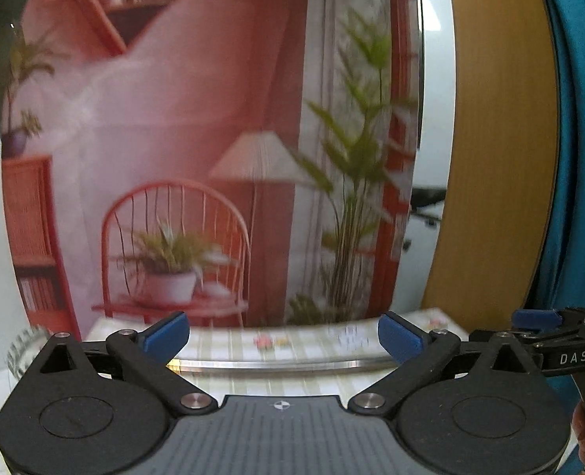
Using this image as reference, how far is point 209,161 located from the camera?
26.81 inches

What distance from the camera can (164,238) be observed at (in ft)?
2.31

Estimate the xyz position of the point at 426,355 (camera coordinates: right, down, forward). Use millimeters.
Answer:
(42, 36, 79)

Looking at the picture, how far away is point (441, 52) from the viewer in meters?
1.11

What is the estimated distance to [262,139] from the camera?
704mm

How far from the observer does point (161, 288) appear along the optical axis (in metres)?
0.74

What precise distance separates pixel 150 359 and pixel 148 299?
0.76 meters

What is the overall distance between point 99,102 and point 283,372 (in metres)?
0.74

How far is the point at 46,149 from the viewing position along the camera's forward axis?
0.53 meters

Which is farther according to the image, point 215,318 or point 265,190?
point 215,318

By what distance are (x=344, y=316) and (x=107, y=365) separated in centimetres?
90.2

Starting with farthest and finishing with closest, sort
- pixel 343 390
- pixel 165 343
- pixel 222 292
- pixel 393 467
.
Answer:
pixel 222 292 → pixel 343 390 → pixel 165 343 → pixel 393 467

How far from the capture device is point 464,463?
0.04 meters

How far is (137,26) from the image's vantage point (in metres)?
0.52

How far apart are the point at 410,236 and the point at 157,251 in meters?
0.96

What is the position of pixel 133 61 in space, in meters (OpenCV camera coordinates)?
(-0.382, -0.436, 0.548)

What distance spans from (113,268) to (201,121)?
44.7 centimetres

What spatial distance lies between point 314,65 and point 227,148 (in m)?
0.32

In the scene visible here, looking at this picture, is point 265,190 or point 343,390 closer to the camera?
point 343,390

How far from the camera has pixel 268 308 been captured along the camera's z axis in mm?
853

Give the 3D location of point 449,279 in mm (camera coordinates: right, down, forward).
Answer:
(448, 117, 749)

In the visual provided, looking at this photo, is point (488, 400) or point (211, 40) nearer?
point (488, 400)

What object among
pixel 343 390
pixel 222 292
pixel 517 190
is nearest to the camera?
pixel 343 390
